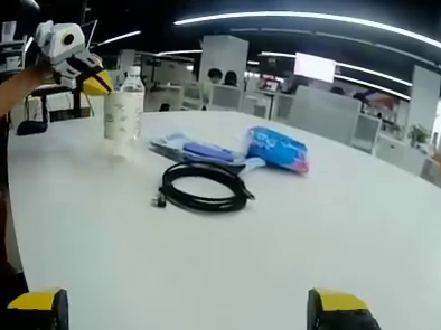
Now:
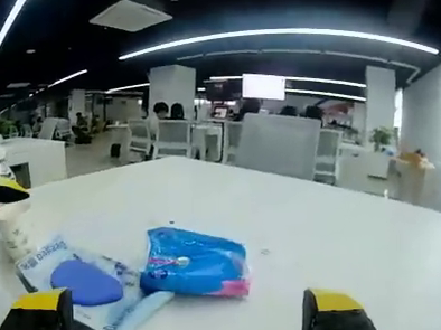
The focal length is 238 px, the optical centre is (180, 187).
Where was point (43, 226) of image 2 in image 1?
[152, 132]
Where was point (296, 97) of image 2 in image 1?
[344, 84]
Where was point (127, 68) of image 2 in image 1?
[180, 35]
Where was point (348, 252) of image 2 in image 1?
[368, 179]
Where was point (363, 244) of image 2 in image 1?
[379, 180]
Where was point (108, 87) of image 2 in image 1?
[158, 50]
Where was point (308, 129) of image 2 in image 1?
[353, 110]
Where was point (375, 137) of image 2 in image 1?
[413, 133]
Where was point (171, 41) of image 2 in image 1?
[228, 13]
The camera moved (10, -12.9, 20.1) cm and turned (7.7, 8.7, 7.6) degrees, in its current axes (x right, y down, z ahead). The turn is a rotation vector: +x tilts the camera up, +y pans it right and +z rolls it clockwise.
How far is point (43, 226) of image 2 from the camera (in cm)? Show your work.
Match in image 1: (152, 132)
Lens distortion: too large to triangulate
Depth ≈ 43.4 cm
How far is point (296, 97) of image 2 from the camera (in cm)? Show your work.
Match in image 1: (344, 84)
Lens distortion: too large to triangulate
Depth ≈ 453.3 cm
